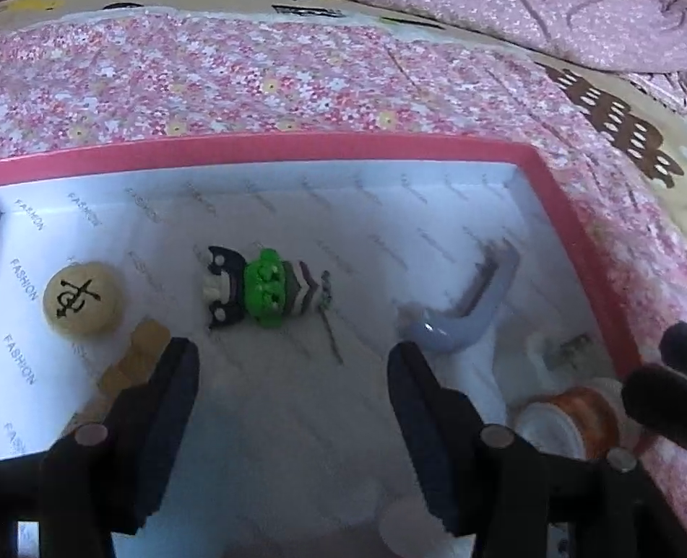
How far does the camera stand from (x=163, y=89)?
26.4cm

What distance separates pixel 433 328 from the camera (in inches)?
6.84

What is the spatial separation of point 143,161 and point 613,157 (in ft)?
1.258

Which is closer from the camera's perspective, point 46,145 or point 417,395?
point 417,395

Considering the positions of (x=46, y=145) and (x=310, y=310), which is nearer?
(x=310, y=310)

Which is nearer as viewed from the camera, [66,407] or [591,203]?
[66,407]

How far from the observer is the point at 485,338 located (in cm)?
19.3

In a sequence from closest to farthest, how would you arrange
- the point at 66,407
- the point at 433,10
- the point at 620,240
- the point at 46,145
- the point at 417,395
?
the point at 417,395 < the point at 66,407 < the point at 46,145 < the point at 620,240 < the point at 433,10

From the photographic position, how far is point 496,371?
7.28 inches

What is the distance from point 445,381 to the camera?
17.9 centimetres

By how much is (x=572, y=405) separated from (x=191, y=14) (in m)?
0.448

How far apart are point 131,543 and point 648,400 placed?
17.3 cm

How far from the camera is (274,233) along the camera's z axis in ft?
0.626

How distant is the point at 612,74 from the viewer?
623 millimetres

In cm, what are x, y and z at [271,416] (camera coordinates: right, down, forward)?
(-2.5, 5.0, 15.4)

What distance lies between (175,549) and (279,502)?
40mm

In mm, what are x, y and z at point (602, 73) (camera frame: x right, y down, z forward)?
(462, -335, 609)

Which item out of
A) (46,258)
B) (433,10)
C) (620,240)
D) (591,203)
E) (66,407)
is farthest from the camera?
(433,10)

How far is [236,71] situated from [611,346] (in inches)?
11.94

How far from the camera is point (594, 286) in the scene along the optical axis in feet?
0.651

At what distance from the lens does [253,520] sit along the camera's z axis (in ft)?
0.439

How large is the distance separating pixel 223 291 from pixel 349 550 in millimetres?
106

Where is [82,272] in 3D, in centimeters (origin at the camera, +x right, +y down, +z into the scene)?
(-9.7, -0.1, 14.5)
